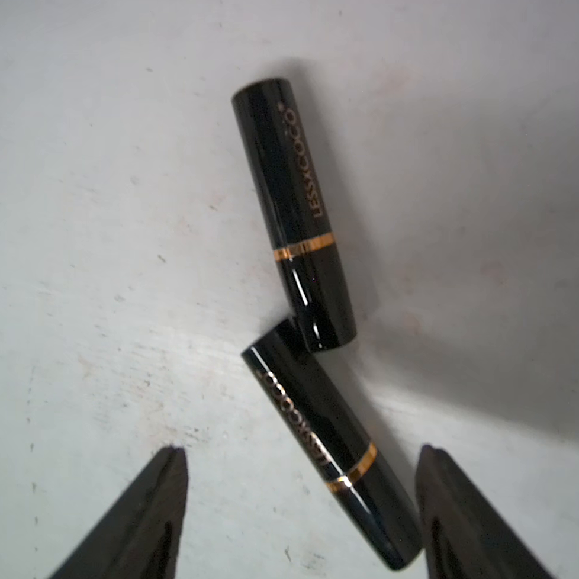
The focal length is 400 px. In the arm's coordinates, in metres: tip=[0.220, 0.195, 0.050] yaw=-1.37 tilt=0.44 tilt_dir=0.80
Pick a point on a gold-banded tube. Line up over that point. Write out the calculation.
Gold-banded tube: pixel (344, 483)
Going straight down, the gripper lands at: (323, 403)
Gap right in the image: about 0.007 m
Gap up in the image: about -0.022 m
Image right, in the arm's axes = (cos(yaw), sin(yaw)) = (cos(-1.37), sin(-1.37)) = (0.199, -0.980)
Image up, in the arm's axes = (-sin(yaw), cos(yaw)) = (0.980, 0.199)
Move = gap right * image right + gap up * image up = 0.007 * (0.199, -0.980) + (-0.022) * (0.980, 0.199) = (-0.020, -0.011) m
Target = tip + move = (0.220, 0.195) + (-0.020, -0.011) = (0.200, 0.184) m
Length of the move = sqrt((-0.020)^2 + (-0.011)^2) = 0.023 m
Already lined up (within 0.02 m)? 0.023 >= 0.02, so no
